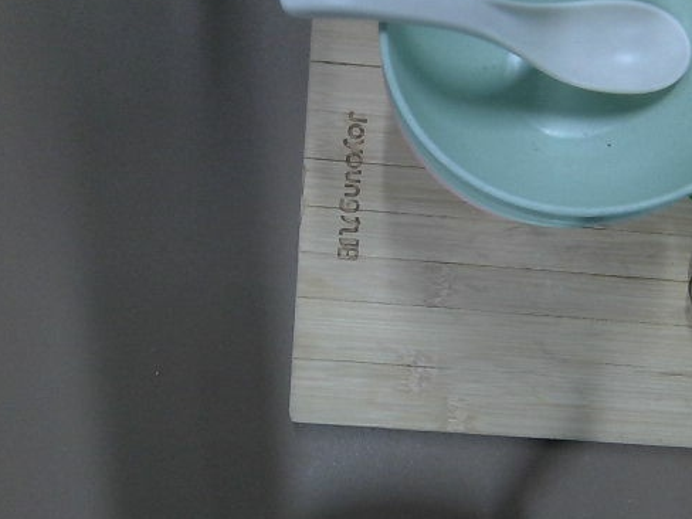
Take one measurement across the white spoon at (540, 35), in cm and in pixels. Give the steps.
Actual size ≈ 15.0 cm
Edges: (281, 2), (689, 55)
Size in pixels = √((689 − 281)² + (55 − 2)²) = 411 px
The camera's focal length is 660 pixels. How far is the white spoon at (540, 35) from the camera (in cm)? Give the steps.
Distance from the camera = focal length × actual size / size in pixels = 660 × 15.0 / 411 = 24.1 cm
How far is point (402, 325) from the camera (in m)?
0.323
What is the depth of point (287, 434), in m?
0.341
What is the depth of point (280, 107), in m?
0.319
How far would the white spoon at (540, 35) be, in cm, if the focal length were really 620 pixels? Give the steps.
Distance from the camera = focal length × actual size / size in pixels = 620 × 15.0 / 411 = 22.6 cm
